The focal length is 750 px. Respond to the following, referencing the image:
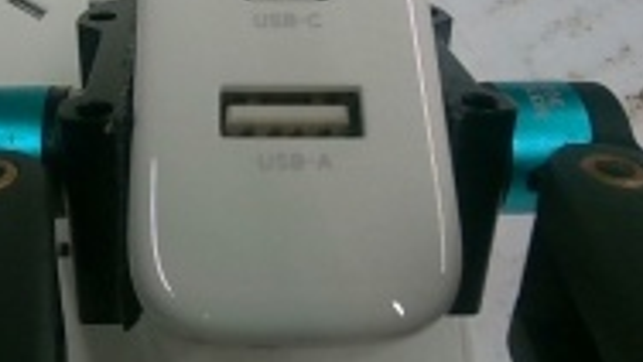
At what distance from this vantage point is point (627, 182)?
80mm

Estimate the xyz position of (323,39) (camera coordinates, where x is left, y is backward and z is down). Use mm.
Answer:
(0, -86, -16)

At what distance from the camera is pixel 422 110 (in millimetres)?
84

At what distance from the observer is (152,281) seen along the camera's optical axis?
0.249 ft

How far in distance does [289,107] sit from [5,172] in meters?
0.032

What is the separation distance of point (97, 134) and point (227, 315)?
0.023 metres

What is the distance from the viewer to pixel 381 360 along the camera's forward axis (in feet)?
0.354

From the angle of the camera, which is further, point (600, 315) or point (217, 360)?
point (217, 360)

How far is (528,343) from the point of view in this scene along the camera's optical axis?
8.4cm

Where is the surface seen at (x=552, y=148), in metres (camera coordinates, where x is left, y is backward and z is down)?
(-0.026, -0.090, -0.004)

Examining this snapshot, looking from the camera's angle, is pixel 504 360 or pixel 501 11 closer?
pixel 504 360

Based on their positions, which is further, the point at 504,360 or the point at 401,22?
the point at 504,360

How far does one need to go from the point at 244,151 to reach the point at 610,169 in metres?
0.038

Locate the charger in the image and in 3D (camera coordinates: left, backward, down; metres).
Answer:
[289, 100], at (0.004, -0.084, -0.009)

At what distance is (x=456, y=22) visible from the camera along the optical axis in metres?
0.162

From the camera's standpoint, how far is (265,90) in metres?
0.083

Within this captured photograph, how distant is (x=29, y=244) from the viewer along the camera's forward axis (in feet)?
0.206
